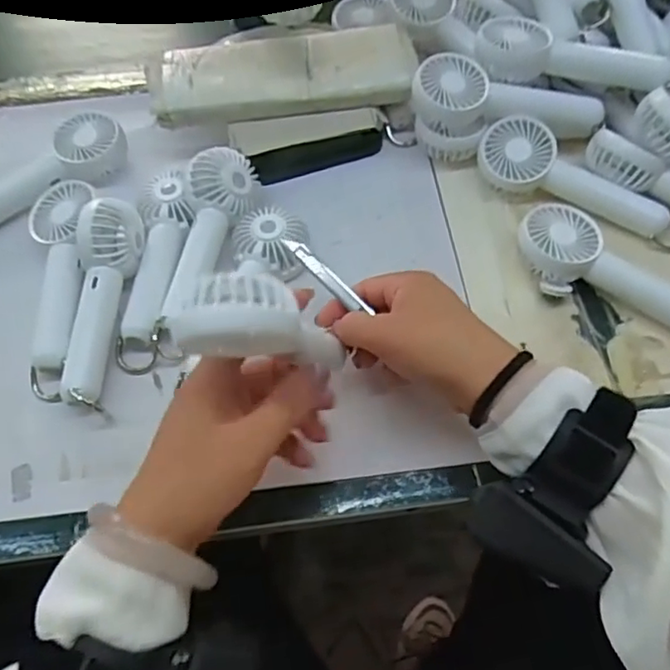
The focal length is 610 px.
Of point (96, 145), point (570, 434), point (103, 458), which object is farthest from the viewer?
point (96, 145)

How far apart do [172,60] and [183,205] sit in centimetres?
13.5

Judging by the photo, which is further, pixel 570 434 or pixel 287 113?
pixel 287 113

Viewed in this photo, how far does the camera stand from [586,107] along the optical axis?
0.47 meters

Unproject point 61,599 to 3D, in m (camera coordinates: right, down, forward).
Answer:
(-0.122, 0.118, 0.272)

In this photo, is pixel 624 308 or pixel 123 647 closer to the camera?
pixel 123 647

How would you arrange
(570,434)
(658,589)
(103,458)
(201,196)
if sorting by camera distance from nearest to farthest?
(658,589)
(570,434)
(103,458)
(201,196)

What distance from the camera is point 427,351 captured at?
0.34 meters

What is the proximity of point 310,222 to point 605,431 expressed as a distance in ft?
0.90

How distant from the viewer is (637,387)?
0.40m

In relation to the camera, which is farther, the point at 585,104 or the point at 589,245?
the point at 585,104

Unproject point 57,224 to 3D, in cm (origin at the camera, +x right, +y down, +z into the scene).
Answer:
(-20.6, -8.2, 45.1)

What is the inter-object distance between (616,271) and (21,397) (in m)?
0.41

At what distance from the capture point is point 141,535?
27.9cm

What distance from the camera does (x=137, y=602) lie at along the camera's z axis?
10.71 inches

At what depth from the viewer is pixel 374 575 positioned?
1064mm

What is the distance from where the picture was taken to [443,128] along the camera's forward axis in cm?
48.2

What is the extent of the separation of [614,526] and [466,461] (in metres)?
0.11

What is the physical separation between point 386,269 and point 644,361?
0.19 metres

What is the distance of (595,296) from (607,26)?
0.23m

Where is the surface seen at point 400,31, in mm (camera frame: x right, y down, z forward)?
(55, -254, 507)

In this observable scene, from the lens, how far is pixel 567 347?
0.42 m

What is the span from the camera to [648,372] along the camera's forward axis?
0.41 metres
